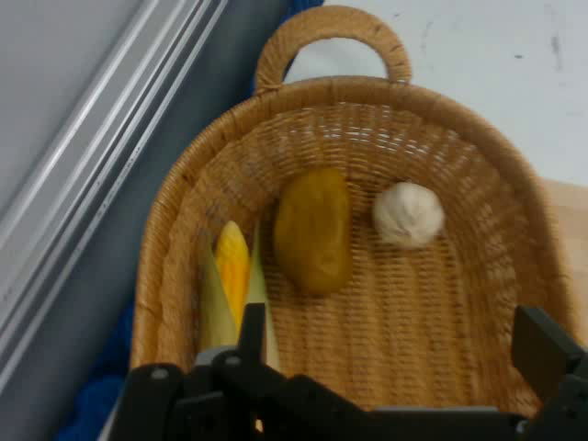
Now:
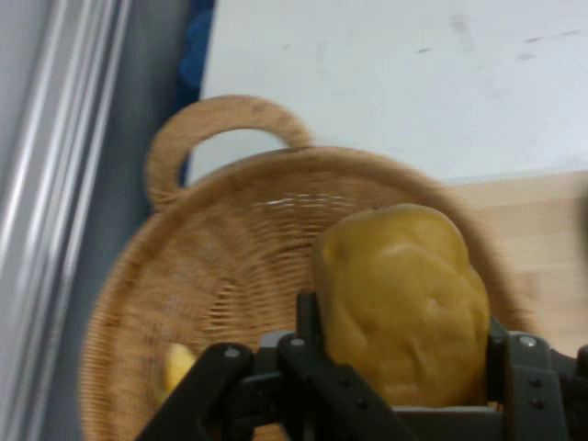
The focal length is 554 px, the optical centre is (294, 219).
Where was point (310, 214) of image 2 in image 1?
[381, 152]
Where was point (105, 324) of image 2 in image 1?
[182, 175]
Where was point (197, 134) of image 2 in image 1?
[320, 32]
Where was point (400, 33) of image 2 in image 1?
[502, 36]
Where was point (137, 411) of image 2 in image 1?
[179, 262]
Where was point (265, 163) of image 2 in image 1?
[362, 86]
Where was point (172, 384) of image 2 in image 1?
[218, 248]
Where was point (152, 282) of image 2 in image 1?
[227, 161]
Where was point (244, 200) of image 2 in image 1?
[329, 118]
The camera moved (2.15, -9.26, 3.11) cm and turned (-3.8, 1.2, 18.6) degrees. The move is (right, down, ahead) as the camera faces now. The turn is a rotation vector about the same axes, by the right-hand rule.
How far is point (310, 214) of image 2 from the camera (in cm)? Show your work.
Same point in image 1: (381, 152)
Lens distortion: small
Corrected for the turn = (381, 152) rotated by (3.8, -1.2, -18.6) degrees = (338, 92)
Parallax in y = 92 - 214 = -122 px
Pixels from centre = 92 - 219 = -127 px
Depth = (focal length * move down - pixels from centre * move ahead) / parallax = (554 * (-9.26) - (-127) * 3.11) / (-122) = (-5130.04 - (-394.97)) / (-122) = -4735.07 / (-122) = 38.8 cm
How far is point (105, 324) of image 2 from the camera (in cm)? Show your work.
Same point in image 1: (182, 175)
Lens distortion: small
Corrected for the turn = (182, 175) rotated by (3.8, -1.2, -18.6) degrees = (155, 179)
Parallax in y = 179 - 324 = -145 px
Pixels from centre = 179 - 219 = -40 px
Depth = (focal length * move down - pixels from centre * move ahead) / parallax = (554 * (-9.26) - (-40) * 3.11) / (-145) = (-5130.04 - (-124.4)) / (-145) = -5005.64 / (-145) = 34.5 cm
